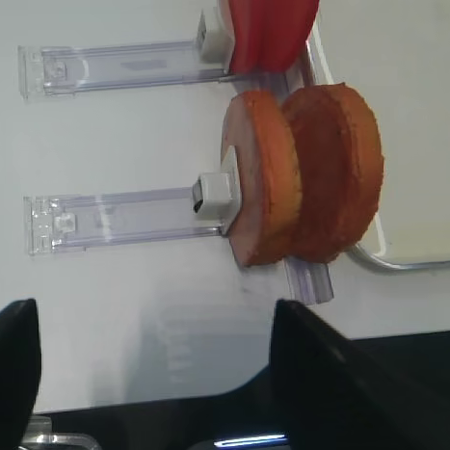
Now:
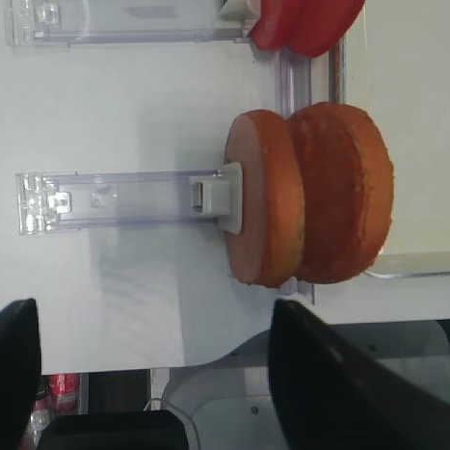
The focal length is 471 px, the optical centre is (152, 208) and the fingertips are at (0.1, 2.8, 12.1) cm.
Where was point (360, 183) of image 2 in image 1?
[344, 126]
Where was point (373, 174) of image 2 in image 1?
[354, 115]
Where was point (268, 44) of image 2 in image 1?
[244, 62]
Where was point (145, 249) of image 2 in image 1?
[151, 265]
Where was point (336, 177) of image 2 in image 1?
[323, 135]
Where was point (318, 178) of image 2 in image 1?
[308, 148]
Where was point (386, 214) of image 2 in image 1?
[377, 150]
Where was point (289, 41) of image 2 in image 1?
[262, 56]
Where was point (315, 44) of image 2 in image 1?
[285, 52]
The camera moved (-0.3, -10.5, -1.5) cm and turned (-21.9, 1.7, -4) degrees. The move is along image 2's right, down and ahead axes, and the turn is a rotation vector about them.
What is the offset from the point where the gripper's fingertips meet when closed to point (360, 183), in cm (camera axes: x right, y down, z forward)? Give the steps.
Match in image 1: (344, 126)
Lens distortion: small
Without the rotation = (344, 126) rotated by (21.9, -1.7, 4) degrees = (368, -65)
Shift in y = -65 - 183 = -248 px
Pixels from centre = -65 - 208 = -273 px
Depth = (focal length × move down - pixels from centre × move ahead) / shift = (471 × (-10.5) - (-273) × (-1.5)) / (-248) = (-4945.5 - 409.5) / (-248) = -5355 / (-248) = 21.6 cm
Right of the camera = (x - centre x) × depth / focal length = (360 - 152) × 21.6 / 471 = 9.5 cm
Down from the camera = (y - centre y) × depth / focal length = (183 - 208) × 21.6 / 471 = -1.1 cm
Offset = (right, down, depth) - fingertips = (9.5, -1.1, 21.6) - (0.1, 2.8, 12.1) = (9.4, -3.9, 9.5) cm
If I closed now, would that point be between the fingertips? no
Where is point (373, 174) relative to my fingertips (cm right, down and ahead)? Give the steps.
Match in image 1: (354, 115)
Lens distortion: small
Without the rotation = (354, 115) rotated by (21.9, -1.7, 4) degrees = (382, -78)
Shift in y = -78 - 174 = -252 px
Pixels from centre = -78 - 208 = -286 px
Depth = (focal length × move down - pixels from centre × move ahead) / shift = (471 × (-10.5) - (-286) × (-1.5)) / (-252) = (-4945.5 - 429) / (-252) = -5374.5 / (-252) = 21.3 cm
Right of the camera = (x - centre x) × depth / focal length = (373 - 152) × 21.3 / 471 = 10.0 cm
Down from the camera = (y - centre y) × depth / focal length = (174 - 208) × 21.3 / 471 = -1.5 cm
Offset = (right, down, depth) - fingertips = (10.0, -1.5, 21.3) - (0.1, 2.8, 12.1) = (9.9, -4.3, 9.2) cm
If I closed now, would that point be between the fingertips? no
